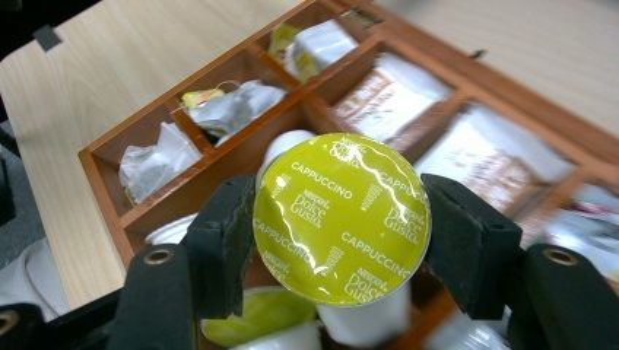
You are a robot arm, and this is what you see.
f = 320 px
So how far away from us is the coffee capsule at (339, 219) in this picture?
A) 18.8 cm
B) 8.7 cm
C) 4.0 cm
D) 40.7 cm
B
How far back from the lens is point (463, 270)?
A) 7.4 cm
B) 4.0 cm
A
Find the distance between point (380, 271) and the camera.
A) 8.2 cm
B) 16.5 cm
A
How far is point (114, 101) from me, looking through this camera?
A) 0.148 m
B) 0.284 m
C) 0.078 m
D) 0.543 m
B
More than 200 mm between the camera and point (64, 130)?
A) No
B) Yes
B
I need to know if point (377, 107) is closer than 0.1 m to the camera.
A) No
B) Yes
A
